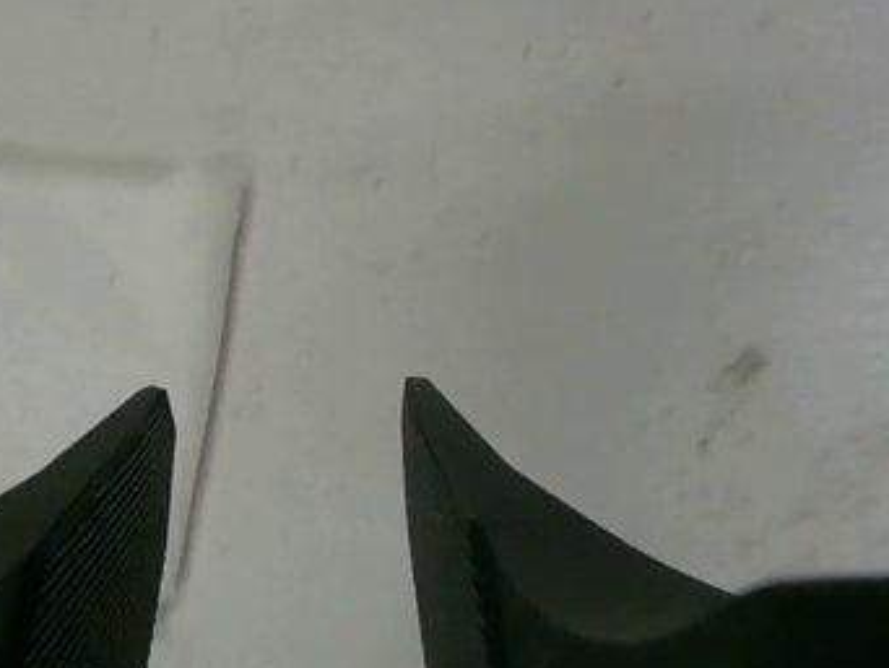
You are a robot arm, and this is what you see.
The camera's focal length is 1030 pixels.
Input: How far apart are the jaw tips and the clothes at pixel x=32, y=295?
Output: 223 mm
